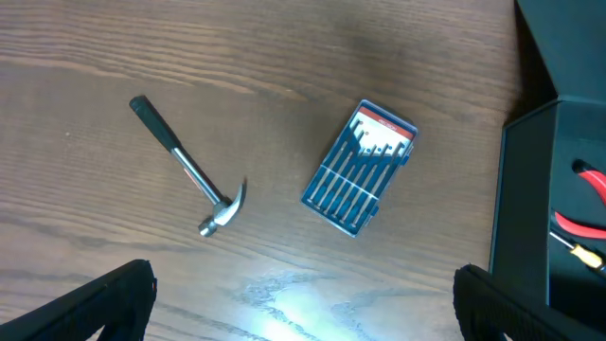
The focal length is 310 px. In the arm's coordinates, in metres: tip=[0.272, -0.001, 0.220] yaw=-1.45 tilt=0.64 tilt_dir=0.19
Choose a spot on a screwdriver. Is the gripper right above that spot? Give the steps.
Screwdriver: at (590, 259)
Spot straight below the gripper: (315, 242)
Error right in the picture ≈ 0.262 m
Error up in the picture ≈ -0.012 m
Picture right, in the arm's axes = (cos(yaw), sin(yaw)) = (cos(-1.45), sin(-1.45)) = (0.121, -0.993)
Picture up, in the arm's axes = (-sin(yaw), cos(yaw)) = (0.993, 0.121)
Move = error right × picture right + error up × picture up = 0.262 × (0.121, -0.993) + (-0.012) × (0.993, 0.121) = (0.020, -0.262) m
New position = tip + move = (0.272, -0.001) + (0.020, -0.262) = (0.292, -0.263) m
Distance to move = √(0.020² + (-0.262)²) = 0.263 m
Lined up (within 0.02 m)? 0.263 ≥ 0.02, so no
